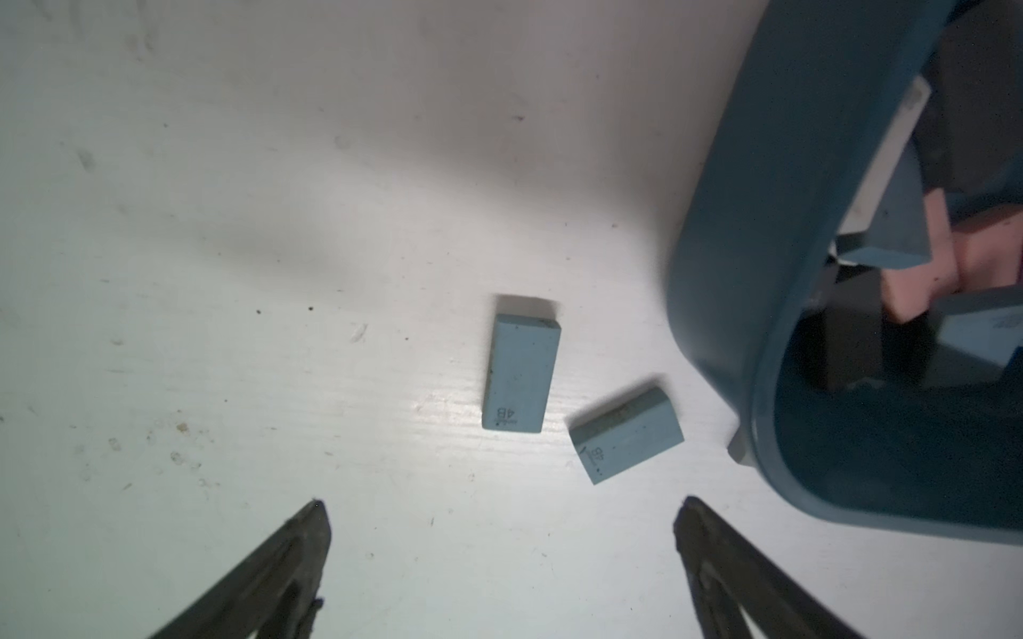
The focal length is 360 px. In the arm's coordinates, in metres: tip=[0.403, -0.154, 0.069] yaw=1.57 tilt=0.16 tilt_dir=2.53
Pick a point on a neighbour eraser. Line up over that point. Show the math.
Neighbour eraser: pixel (625, 433)
Where the gripper would land: (494, 408)
Gap right in the picture ≈ 0.055 m
Gap up in the picture ≈ -0.016 m
Picture right, in the arm's axes = (cos(yaw), sin(yaw)) = (cos(1.57), sin(1.57)) = (0.001, 1.000)
Picture up, in the arm's axes = (-sin(yaw), cos(yaw)) = (-1.000, 0.001)
Move = gap right × picture right + gap up × picture up = 0.055 × (0.001, 1.000) + (-0.016) × (-1.000, 0.001) = (0.016, 0.055) m
Target = tip + move = (0.403, -0.154) + (0.016, 0.055) = (0.419, -0.099) m
Distance to move = √(0.016² + 0.055²) = 0.057 m
Already lined up (within 0.02 m)? 0.057 ≥ 0.02, so no
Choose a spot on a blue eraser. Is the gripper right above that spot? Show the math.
Blue eraser: pixel (520, 378)
Where the gripper would land: (494, 408)
Gap right in the picture ≈ 0.010 m
Gap up in the picture ≈ 0.012 m
Picture right, in the arm's axes = (cos(yaw), sin(yaw)) = (cos(1.57), sin(1.57)) = (0.001, 1.000)
Picture up, in the arm's axes = (-sin(yaw), cos(yaw)) = (-1.000, 0.001)
Move = gap right × picture right + gap up × picture up = 0.010 × (0.001, 1.000) + 0.012 × (-1.000, 0.001) = (-0.012, 0.010) m
Target = tip + move = (0.403, -0.154) + (-0.012, 0.010) = (0.391, -0.144) m
Distance to move = √((-0.012)² + 0.010²) = 0.016 m
Lined up (within 0.02 m)? 0.016 < 0.02, so yes
